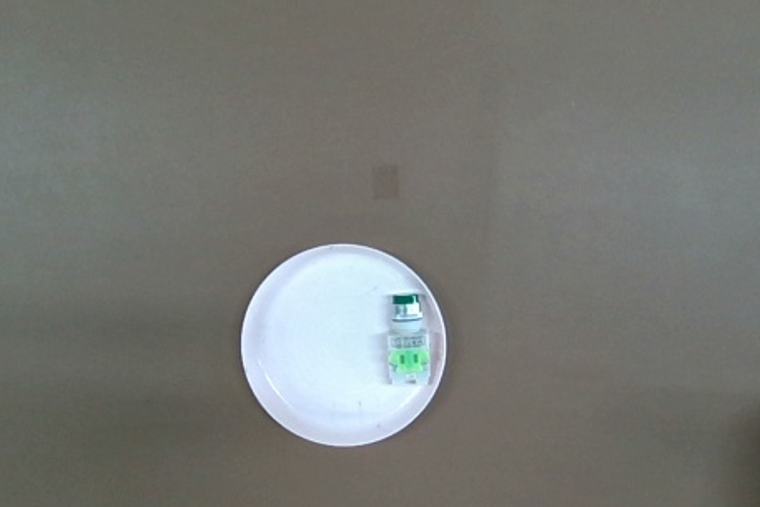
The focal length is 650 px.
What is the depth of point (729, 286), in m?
0.591
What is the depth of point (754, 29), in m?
0.568
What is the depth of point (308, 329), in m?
0.594
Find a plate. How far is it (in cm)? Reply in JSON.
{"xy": [320, 311], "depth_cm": 59.2}
